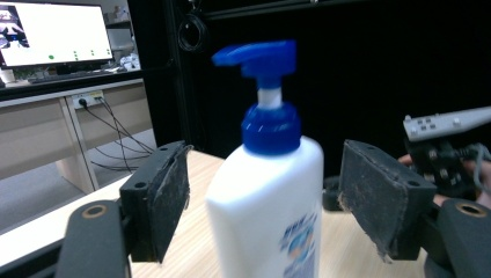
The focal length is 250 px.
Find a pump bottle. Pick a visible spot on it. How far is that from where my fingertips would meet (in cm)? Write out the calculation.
Where the fingertips would meet: pixel (266, 155), depth ≈ 11.4 cm
Pump bottle: pixel (266, 191), depth ≈ 13.8 cm
Ahead = object depth − fingertip depth = 13.8 − 11.4 = 2.4 cm
Right of the fingertips ≈ 0.2 cm
Down from the fingertips ≈ 2.1 cm
Straight-line distance = √(ahead² + right² + down²) = √(2.4² + 0.2² + 2.1²) = 3.2 cm
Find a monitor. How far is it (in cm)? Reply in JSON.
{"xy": [55, 30], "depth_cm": 152.4}
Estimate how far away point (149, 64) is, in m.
1.317
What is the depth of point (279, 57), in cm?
12.6
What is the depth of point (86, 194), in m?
1.675
